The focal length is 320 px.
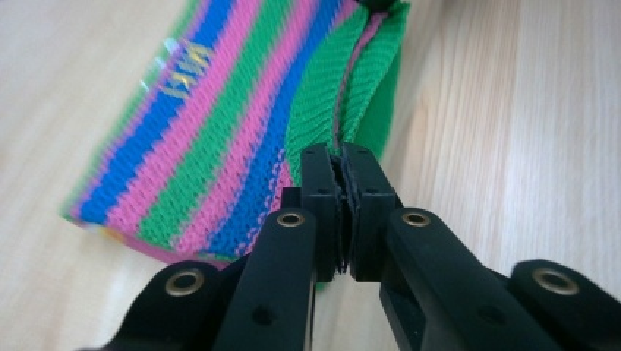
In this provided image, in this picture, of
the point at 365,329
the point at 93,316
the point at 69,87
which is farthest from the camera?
the point at 69,87

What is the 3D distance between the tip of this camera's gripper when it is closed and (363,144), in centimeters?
3.2

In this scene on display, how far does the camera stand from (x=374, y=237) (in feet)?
0.27

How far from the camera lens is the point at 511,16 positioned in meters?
0.17

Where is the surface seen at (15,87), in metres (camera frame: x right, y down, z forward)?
(-0.201, -0.060, 0.215)

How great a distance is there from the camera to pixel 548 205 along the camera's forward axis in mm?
124

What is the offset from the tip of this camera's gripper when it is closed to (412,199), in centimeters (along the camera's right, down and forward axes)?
(3.3, 0.8, 2.2)

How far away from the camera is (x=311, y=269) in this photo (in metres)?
0.06

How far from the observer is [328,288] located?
12.4 cm

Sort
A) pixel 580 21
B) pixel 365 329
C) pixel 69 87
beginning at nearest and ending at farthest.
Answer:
1. pixel 365 329
2. pixel 580 21
3. pixel 69 87

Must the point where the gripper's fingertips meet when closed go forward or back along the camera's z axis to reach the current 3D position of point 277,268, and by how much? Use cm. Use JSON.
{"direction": "back", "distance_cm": 5.1}

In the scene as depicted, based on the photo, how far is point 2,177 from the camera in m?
0.18

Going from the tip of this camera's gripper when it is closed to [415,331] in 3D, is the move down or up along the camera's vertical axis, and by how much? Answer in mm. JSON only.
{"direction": "down", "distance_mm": 31}

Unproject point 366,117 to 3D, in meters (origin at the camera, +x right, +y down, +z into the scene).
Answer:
(0.025, -0.026, 0.141)

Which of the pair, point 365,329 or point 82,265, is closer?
point 365,329

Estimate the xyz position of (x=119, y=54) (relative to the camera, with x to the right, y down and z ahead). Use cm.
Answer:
(-12.7, -8.1, 21.0)

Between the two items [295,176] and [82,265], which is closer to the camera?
[295,176]

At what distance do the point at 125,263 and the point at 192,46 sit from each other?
0.372 feet

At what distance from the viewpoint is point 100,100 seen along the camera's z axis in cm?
19.4

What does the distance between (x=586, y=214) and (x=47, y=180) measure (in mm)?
257

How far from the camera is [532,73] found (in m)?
0.15

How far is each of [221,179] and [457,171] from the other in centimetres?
10.1

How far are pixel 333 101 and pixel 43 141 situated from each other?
0.18 metres

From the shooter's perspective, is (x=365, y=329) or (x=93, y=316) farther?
(x=93, y=316)

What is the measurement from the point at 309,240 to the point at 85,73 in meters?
0.22

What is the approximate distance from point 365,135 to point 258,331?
10.5 centimetres

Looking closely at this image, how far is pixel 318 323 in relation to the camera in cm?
11.9
